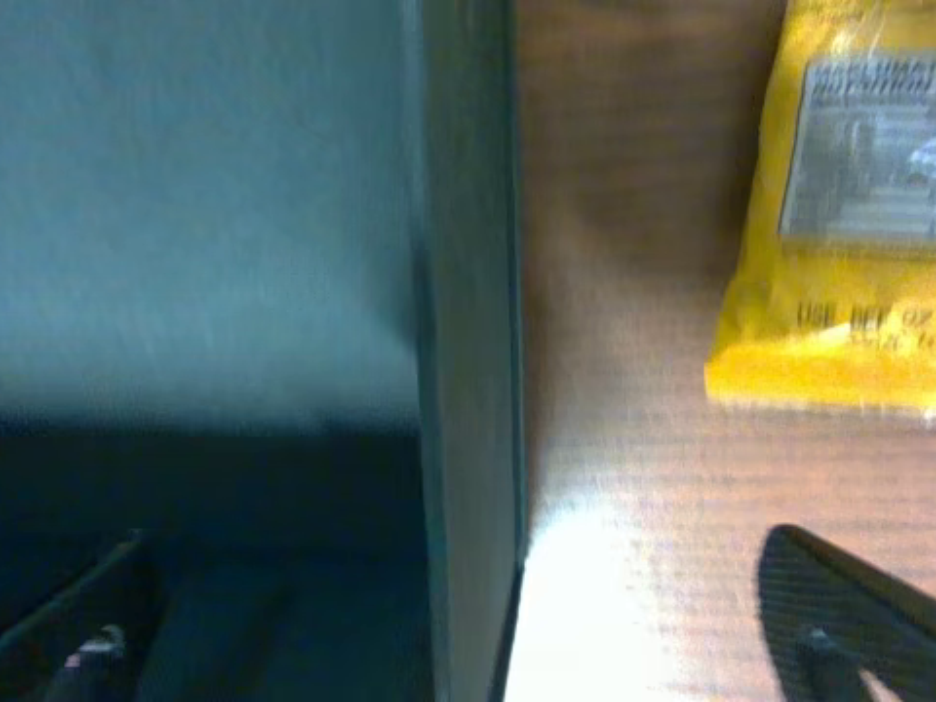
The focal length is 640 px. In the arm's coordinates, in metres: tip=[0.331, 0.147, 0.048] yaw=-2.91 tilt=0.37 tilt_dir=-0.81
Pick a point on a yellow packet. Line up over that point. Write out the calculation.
Yellow packet: pixel (897, 309)
Spot straight below the gripper: (495, 467)
Gap right in the image ≈ 0.070 m
Gap up in the image ≈ 0.041 m
Image right, in the arm's axes = (cos(yaw), sin(yaw)) = (cos(-2.91), sin(-2.91)) = (-0.973, -0.230)
Image up, in the arm's axes = (-sin(yaw), cos(yaw)) = (0.230, -0.973)
Move = gap right · image right + gap up · image up = 0.070 · (-0.973, -0.230) + 0.041 · (0.230, -0.973) = (-0.059, -0.056) m
Target = tip + move = (0.331, 0.147) + (-0.059, -0.056) = (0.272, 0.091) m
Distance to move = √((-0.059)² + (-0.056)²) = 0.081 m
Lined up before moving (within 0.02 m)? 0.081 ≥ 0.02, so no
